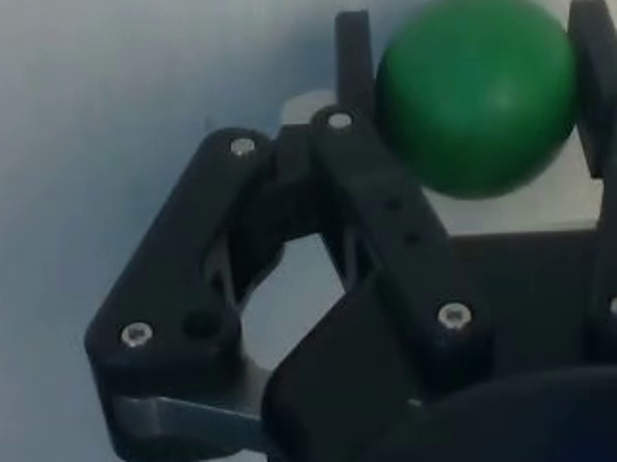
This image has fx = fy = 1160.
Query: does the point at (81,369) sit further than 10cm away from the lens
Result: yes
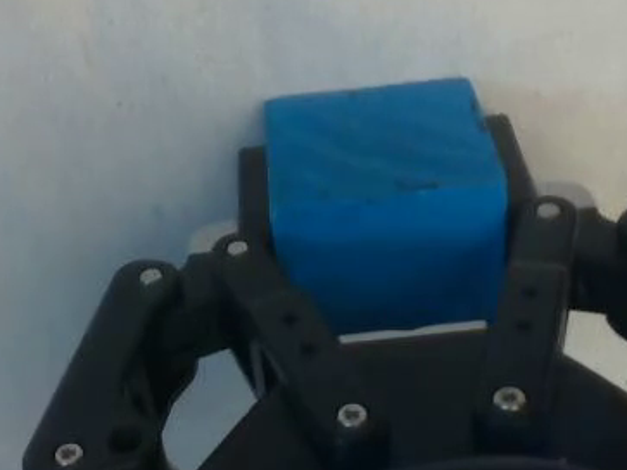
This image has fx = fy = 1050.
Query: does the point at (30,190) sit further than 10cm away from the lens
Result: yes
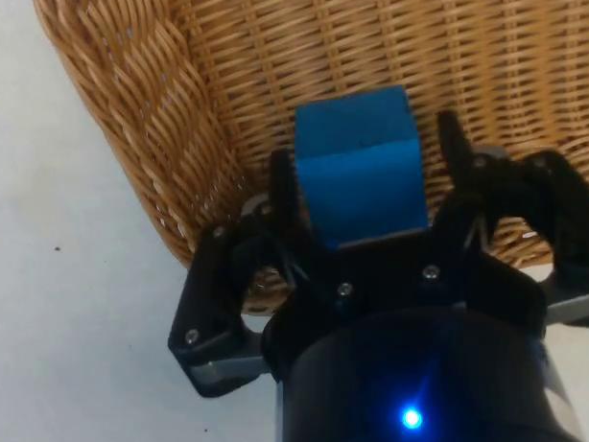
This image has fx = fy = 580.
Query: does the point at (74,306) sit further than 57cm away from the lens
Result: no
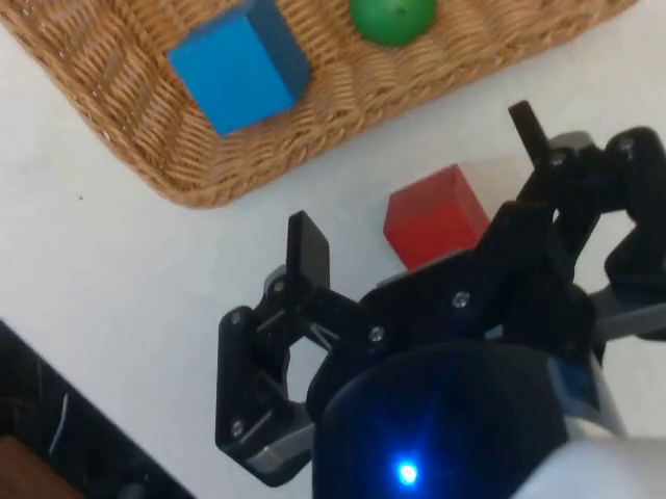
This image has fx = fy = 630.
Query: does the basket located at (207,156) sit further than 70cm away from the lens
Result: no
